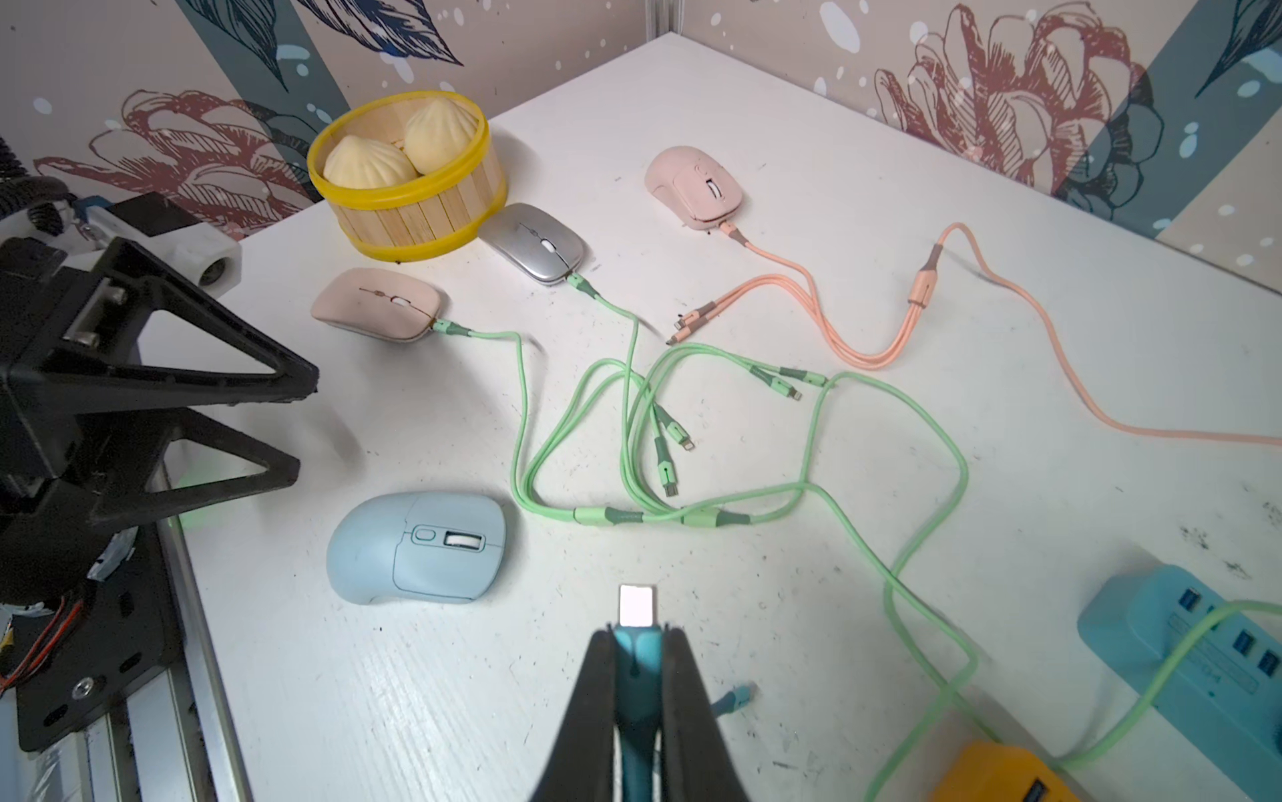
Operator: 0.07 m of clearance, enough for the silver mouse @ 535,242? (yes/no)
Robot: Yes
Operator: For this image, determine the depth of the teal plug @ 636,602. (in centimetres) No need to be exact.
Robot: It's 9 cm away.
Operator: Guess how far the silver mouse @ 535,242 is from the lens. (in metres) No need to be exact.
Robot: 0.39 m from the camera.
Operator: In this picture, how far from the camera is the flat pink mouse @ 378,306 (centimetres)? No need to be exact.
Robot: It's 36 cm away.
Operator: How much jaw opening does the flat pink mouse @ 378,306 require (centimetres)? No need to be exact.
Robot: My estimate is 6 cm.
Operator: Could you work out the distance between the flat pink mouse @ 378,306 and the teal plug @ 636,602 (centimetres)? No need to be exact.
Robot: It comes to 36 cm.
